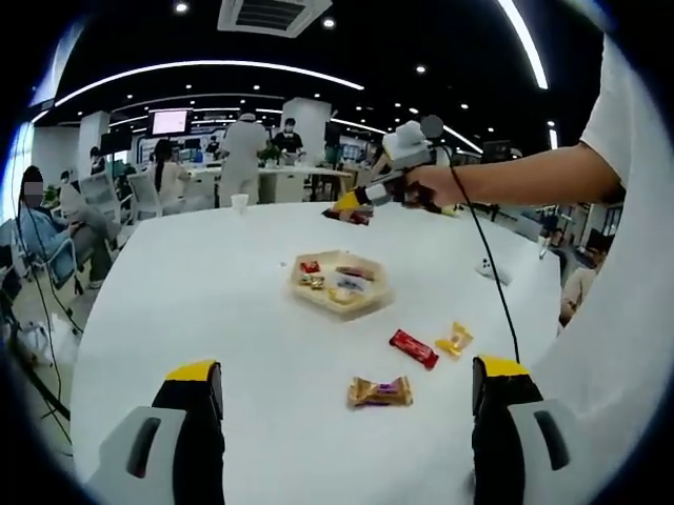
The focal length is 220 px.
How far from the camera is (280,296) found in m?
0.41

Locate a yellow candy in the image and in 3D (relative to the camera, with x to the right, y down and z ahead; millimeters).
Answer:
(455, 341), at (192, 142, 328)

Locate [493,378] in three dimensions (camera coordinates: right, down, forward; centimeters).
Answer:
(6.7, 5.4, 7.2)

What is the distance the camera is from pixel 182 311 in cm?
31.4

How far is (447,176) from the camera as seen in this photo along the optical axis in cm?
30.4

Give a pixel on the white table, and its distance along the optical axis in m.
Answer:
[211,306], 0.345 m

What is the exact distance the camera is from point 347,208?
14.63 inches

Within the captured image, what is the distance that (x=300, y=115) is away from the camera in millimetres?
4853

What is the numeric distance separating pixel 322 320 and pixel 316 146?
18.741 ft

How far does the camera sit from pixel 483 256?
0.79 meters

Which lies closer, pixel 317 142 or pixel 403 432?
pixel 403 432

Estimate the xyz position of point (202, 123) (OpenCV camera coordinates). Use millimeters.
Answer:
(-3931, -3782, 4486)

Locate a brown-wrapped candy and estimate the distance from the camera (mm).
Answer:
(378, 392), 230 mm

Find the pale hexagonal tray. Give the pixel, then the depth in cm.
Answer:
[339, 296], 39.3 cm

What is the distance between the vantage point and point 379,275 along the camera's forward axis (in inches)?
19.42

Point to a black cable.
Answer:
[500, 293]

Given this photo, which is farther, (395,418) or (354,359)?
(354,359)

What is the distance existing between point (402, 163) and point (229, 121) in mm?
6824

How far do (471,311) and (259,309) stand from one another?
1.455 ft

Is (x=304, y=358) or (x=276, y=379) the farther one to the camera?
(x=304, y=358)

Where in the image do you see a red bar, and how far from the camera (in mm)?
(414, 348), 314 mm

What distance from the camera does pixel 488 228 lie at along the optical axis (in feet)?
4.31

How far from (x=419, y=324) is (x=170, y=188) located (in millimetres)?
2262
